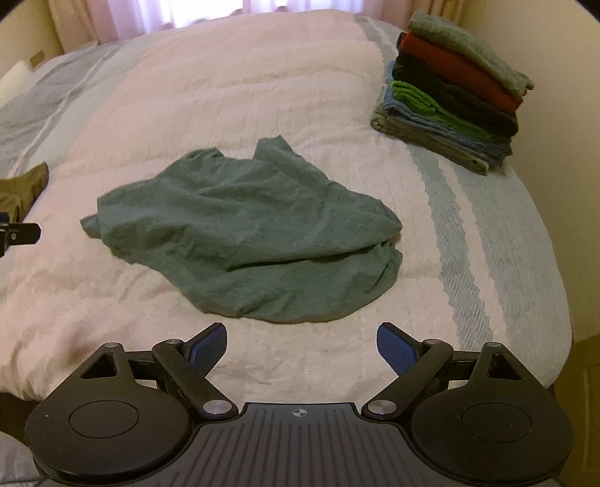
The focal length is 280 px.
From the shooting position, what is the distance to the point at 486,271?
384 millimetres

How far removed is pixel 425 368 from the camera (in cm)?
7.2

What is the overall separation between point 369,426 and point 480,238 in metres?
0.487

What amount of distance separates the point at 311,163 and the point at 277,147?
0.242ft

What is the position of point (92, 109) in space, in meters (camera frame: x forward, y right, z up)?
(0.623, -0.654, 0.468)

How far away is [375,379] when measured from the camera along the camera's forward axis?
0.315 meters

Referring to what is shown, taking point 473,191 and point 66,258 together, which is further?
point 473,191

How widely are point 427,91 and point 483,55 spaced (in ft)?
0.489

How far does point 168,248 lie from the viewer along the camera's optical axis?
39.0 centimetres

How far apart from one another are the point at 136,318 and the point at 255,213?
237 millimetres

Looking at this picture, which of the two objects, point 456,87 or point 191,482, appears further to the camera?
point 456,87

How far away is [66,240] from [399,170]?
65.3cm

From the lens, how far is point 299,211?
0.425 m

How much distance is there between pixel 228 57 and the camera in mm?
720

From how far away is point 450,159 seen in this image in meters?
0.519

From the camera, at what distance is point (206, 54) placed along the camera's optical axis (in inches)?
29.34

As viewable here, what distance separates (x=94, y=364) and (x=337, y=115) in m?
0.624

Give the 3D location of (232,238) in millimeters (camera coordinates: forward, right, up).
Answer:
(398, -93, 25)

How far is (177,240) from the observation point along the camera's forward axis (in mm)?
396

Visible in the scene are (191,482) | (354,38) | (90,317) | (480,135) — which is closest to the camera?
(191,482)

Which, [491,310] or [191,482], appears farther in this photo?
[491,310]

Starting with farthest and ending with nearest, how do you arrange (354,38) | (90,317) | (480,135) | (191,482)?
(354,38) → (480,135) → (90,317) → (191,482)

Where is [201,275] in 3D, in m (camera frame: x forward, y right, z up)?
(0.370, -0.131, -0.029)
